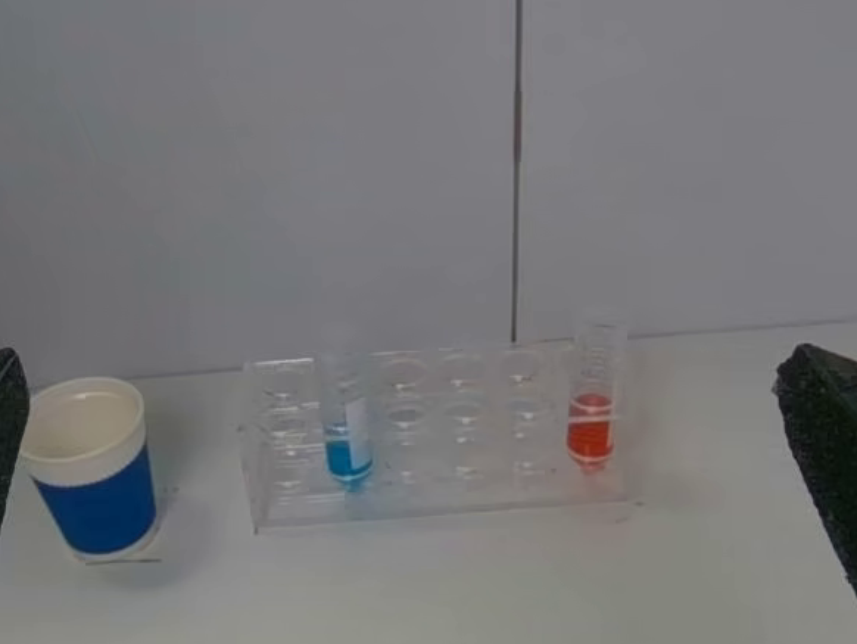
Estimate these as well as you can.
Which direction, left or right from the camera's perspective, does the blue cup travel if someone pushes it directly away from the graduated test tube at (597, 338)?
Left.
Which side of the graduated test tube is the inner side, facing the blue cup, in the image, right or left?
Left.
